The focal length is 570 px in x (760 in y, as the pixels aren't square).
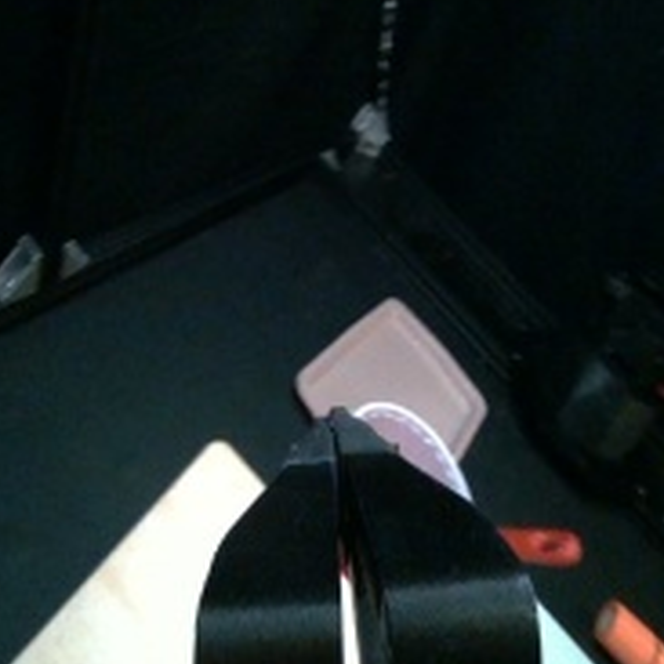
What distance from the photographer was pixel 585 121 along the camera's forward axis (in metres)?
0.757

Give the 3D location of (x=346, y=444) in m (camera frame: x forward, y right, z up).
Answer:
(0.124, 0.003, -0.018)

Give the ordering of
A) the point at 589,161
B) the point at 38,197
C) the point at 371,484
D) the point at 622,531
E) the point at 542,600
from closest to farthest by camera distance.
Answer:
the point at 542,600, the point at 371,484, the point at 38,197, the point at 622,531, the point at 589,161

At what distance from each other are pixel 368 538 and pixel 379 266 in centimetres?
61.7

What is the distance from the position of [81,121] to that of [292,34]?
0.877 feet

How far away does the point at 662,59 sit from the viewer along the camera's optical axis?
2.298ft

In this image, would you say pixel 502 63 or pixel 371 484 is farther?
pixel 502 63

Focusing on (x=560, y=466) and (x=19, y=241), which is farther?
(x=560, y=466)

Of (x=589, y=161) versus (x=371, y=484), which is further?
(x=589, y=161)

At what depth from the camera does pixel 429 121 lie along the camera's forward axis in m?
0.854

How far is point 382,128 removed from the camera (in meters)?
0.888

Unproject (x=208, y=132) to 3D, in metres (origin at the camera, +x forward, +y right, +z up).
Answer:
(0.544, -0.119, 0.144)

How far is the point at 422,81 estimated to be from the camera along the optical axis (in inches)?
32.89

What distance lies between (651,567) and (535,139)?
17.15 inches

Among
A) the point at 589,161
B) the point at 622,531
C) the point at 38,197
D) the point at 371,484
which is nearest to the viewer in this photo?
the point at 371,484

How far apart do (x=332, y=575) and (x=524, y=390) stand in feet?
2.126

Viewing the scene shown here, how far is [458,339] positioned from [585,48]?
32.9 cm

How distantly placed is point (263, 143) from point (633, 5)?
47.0 centimetres

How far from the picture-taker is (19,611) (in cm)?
30.3

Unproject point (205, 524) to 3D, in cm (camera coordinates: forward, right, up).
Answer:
(25.9, -5.9, -6.7)

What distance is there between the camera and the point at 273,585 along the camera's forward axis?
0.076 metres

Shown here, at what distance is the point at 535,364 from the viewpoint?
2.256ft

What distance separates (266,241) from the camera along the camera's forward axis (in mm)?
611
